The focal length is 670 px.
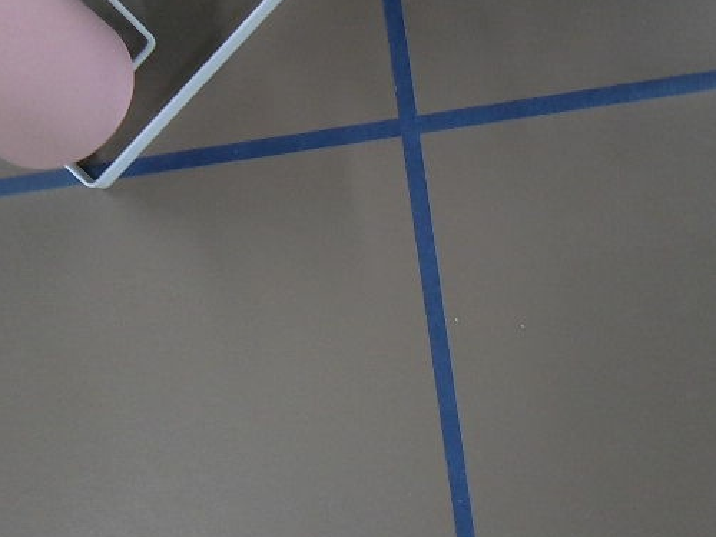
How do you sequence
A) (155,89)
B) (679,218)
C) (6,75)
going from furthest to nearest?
1. (155,89)
2. (679,218)
3. (6,75)

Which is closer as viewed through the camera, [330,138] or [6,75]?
[6,75]

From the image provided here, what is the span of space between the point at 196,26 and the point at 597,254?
0.25m

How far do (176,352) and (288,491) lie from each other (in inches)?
3.96

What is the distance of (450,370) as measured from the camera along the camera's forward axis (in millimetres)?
365

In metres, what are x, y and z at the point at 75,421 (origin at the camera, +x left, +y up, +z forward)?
(0.162, -0.088, 0.390)

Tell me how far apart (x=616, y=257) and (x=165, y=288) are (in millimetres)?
249

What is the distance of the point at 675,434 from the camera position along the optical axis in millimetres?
354

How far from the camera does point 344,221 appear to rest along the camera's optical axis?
0.37 m

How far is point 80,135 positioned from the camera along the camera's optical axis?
29.9 cm

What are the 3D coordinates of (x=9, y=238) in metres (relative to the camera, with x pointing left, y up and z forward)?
(0.198, 0.017, 0.389)

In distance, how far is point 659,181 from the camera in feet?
1.14

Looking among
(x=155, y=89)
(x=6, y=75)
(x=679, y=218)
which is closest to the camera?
(x=6, y=75)

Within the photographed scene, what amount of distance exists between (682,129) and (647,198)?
40 millimetres

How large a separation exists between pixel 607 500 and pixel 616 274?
0.408ft

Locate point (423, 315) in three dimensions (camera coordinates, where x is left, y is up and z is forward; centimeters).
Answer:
(-3.6, -2.6, 36.5)

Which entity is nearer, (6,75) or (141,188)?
(6,75)

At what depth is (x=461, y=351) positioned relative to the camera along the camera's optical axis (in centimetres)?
36.4

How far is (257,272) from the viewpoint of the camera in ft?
1.23

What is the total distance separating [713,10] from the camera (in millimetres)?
339

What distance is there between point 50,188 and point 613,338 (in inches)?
12.74

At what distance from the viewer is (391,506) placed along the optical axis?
14.69 inches

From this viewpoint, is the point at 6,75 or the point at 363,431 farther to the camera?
the point at 363,431
